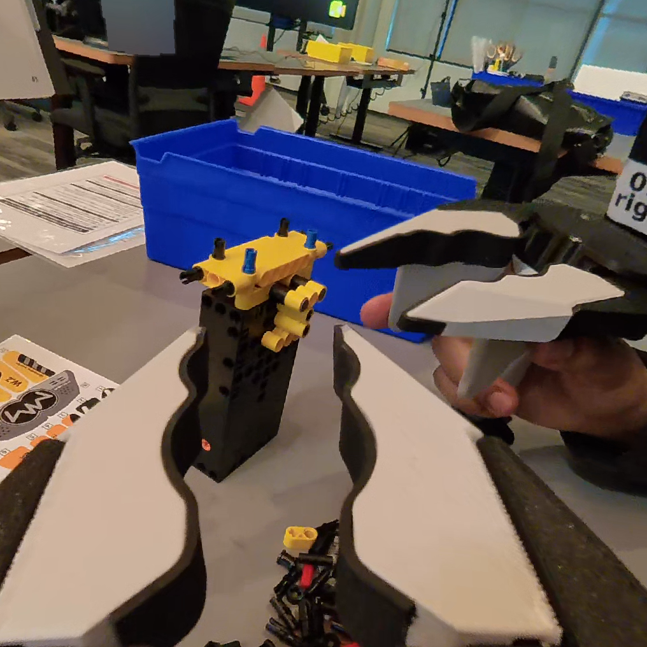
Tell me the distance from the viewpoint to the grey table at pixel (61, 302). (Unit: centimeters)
38.4cm
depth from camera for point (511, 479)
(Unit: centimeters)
8.6cm
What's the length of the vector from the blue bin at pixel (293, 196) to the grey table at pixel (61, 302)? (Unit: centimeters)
19.7cm
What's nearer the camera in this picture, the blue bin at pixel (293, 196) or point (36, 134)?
the blue bin at pixel (293, 196)
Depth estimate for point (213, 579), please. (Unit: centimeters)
21.2cm
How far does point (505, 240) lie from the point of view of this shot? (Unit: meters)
0.237m
